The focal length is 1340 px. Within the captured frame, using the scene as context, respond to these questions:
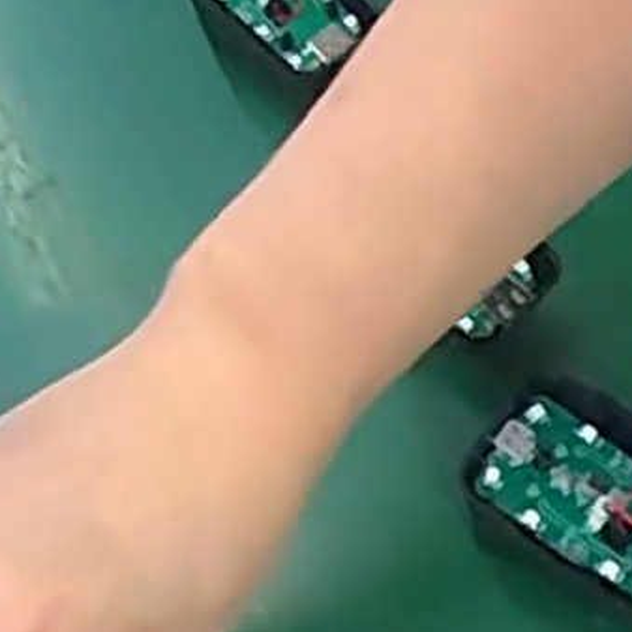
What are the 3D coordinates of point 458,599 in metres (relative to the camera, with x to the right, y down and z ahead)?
(0.042, 0.083, 0.390)

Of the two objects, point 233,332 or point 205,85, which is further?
point 205,85

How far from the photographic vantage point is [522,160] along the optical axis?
0.273 metres

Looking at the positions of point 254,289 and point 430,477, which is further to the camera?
point 430,477

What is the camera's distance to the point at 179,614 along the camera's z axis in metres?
0.260

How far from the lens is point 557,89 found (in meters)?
0.272

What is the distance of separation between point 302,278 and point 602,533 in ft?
0.360

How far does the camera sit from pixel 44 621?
0.802ft

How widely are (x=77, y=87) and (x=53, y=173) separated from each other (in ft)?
0.157

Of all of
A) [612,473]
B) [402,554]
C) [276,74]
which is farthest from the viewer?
[276,74]

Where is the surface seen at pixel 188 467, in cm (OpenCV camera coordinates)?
(-2.5, 2.9, 25.7)

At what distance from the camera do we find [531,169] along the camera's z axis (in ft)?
0.903

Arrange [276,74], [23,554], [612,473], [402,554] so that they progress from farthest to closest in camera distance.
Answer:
[276,74]
[402,554]
[612,473]
[23,554]

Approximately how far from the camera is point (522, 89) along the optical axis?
0.269 meters

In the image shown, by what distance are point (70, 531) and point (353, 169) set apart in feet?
0.295

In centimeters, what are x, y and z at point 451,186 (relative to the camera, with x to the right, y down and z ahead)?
(2.7, -2.6, 26.9)

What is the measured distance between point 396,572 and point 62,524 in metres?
0.161

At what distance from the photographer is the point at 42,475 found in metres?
0.262

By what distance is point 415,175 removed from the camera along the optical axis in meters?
0.266

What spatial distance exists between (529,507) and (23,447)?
12.6cm

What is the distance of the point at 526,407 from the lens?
0.338m

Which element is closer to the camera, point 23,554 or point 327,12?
point 23,554

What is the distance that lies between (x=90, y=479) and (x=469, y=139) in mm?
100
